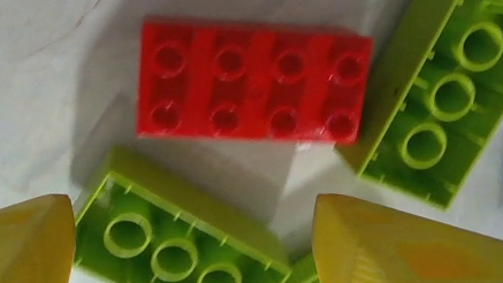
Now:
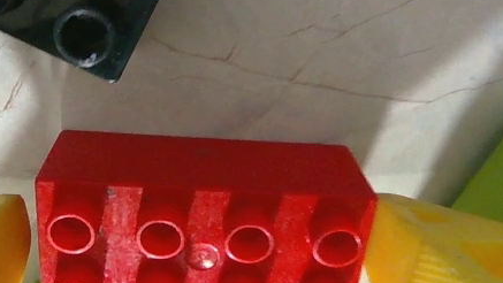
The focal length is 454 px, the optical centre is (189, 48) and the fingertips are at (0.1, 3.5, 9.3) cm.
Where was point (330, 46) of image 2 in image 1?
out of view
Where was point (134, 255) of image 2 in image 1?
[208, 82]
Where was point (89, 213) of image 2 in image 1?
[181, 45]
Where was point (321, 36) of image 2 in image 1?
out of view
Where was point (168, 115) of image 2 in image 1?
[217, 6]
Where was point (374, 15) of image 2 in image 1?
out of view
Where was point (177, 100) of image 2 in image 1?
out of view
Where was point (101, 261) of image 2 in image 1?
[185, 88]
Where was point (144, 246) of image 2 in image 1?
[218, 71]
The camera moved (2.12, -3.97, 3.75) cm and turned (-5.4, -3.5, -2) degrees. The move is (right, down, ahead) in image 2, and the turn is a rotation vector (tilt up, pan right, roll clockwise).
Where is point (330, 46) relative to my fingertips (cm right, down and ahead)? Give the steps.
Same point in image 1: out of view, so can't triangulate
Estimated depth ~ 9.3 cm
Right of the camera = (x - centre x) * depth / focal length = (330 - 189) * 9.3 / 454 = 2.9 cm
Down from the camera = (y - centre y) * depth / focal length = (46 - 48) * 9.3 / 454 = 0.0 cm
Offset = (right, down, depth) - fingertips = (2.9, 0.0, 9.3) - (0.1, 3.5, 9.3) = (2.8, -3.5, 0.0) cm
If I closed now, would that point be between the fingertips? no
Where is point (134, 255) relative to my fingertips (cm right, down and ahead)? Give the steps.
Same point in image 1: (208, 82)
Lens distortion: small
Without the rotation = (208, 82) rotated by (5.4, 3.5, 2) degrees = (235, 40)
Disparity in y = 40 - 255 = -215 px
Pixels from centre = 40 - 48 = -8 px
Depth = (focal length * move down - pixels from centre * move ahead) / disparity = (454 * (-3.97) - (-8) * 3.75) / (-215) = (-1802.38 - (-30)) / (-215) = -1772.38 / (-215) = 8.2 cm
Right of the camera = (x - centre x) * depth / focal length = (134 - 189) * 8.2 / 454 = -1.0 cm
Down from the camera = (y - centre y) * depth / focal length = (255 - 48) * 8.2 / 454 = 3.7 cm
Offset = (right, down, depth) - fingertips = (-1.0, 3.7, 8.2) - (0.1, 3.5, 9.3) = (-1.1, 0.2, -1.1) cm
If I closed now, would that point be between the fingertips? yes
